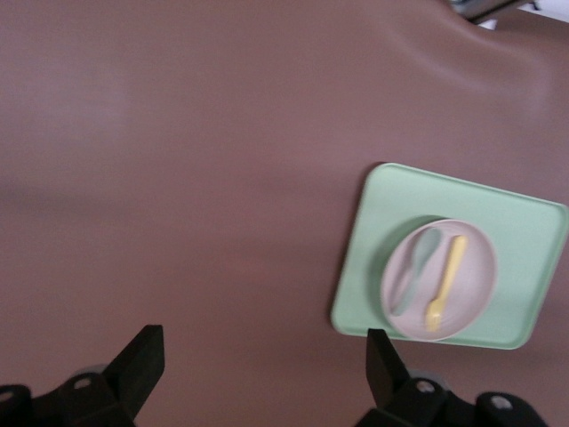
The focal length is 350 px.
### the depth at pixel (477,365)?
597 millimeters.

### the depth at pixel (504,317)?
588 millimeters.

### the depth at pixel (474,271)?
543 millimeters.

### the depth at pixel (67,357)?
450 millimeters.

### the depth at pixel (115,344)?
461 millimeters.

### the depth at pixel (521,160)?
546 millimeters.

